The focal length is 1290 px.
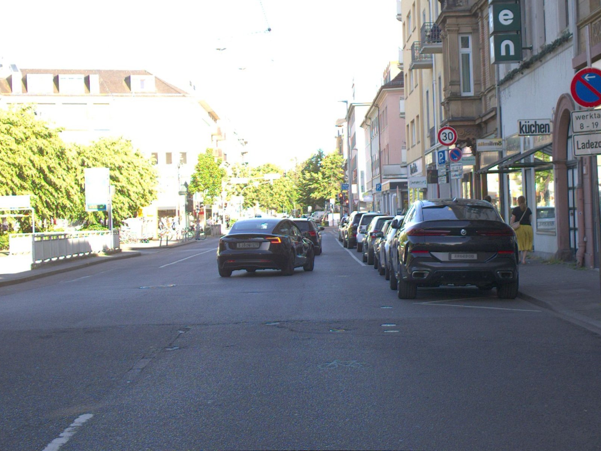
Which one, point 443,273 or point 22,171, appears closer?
point 443,273

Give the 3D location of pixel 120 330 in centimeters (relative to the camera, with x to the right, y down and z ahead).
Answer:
(-240, 139, 1719)

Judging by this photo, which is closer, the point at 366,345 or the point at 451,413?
the point at 451,413

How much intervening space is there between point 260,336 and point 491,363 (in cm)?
408

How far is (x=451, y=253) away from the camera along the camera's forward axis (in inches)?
811

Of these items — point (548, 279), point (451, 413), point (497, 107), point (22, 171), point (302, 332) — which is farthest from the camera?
point (22, 171)

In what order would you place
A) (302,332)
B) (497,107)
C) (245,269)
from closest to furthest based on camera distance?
(302,332), (245,269), (497,107)

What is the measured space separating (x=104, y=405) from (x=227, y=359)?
3137 mm

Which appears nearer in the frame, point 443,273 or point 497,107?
point 443,273

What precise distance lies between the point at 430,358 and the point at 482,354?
2.27 ft

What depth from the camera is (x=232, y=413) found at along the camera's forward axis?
976cm

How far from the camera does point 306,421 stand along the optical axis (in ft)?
30.3

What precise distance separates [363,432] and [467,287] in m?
12.5

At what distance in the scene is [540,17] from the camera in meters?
34.7

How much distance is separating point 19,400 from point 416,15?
7013 centimetres

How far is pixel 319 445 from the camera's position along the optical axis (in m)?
8.39

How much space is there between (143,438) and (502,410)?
2.78 metres

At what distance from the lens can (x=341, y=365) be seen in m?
12.6

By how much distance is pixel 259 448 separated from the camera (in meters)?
8.33

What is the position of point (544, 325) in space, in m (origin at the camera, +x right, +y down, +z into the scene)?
(3.13, 1.28, 16.54)

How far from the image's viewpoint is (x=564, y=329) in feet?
52.3

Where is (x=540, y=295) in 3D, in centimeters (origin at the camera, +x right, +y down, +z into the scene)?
(400, 117, 2142)

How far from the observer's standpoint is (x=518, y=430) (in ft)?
29.1
